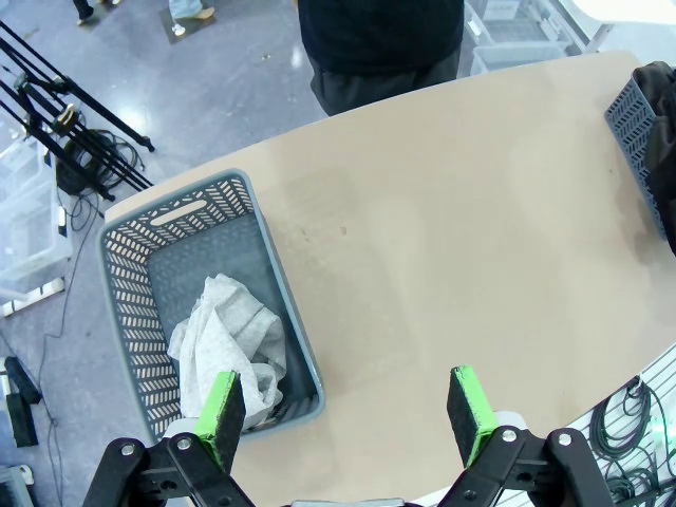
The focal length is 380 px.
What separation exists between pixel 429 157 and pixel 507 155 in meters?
0.135

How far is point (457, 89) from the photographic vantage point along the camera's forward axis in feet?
1.962

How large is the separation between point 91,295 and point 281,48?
1.479 m

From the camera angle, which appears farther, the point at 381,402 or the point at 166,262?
the point at 166,262

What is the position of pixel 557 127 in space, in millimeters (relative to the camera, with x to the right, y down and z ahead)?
(394, -226, 575)

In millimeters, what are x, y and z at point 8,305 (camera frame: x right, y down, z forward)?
(-1701, 269, 1439)

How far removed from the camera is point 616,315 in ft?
1.641

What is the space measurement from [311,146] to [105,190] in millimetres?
1318

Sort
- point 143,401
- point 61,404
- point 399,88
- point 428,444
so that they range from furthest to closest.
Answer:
1. point 61,404
2. point 399,88
3. point 428,444
4. point 143,401

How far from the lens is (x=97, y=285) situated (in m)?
1.473

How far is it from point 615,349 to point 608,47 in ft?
6.492

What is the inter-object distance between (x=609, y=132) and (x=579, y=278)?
30.9 cm

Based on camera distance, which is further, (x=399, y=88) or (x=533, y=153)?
(x=399, y=88)

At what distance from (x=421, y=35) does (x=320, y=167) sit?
1.167 feet

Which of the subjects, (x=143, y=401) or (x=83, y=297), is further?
(x=83, y=297)

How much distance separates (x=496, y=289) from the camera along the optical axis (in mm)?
522

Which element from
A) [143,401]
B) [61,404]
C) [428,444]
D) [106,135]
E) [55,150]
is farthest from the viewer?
[106,135]

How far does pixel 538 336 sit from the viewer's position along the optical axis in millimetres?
503

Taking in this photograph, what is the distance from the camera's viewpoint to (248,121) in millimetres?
1595

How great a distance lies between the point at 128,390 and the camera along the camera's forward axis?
1.369 meters

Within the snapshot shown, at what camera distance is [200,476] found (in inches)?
3.11

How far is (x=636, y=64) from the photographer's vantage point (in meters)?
0.609

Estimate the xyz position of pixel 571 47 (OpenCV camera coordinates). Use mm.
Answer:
(1386, -1218, 1698)
